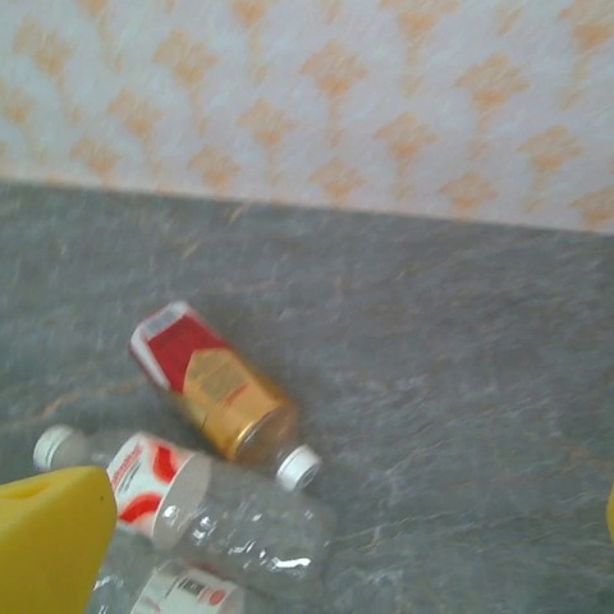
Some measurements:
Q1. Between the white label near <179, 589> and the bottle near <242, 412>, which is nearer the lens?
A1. white label

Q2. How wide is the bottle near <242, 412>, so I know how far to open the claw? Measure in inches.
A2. 2.3

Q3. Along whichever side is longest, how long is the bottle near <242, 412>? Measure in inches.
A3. 7.2

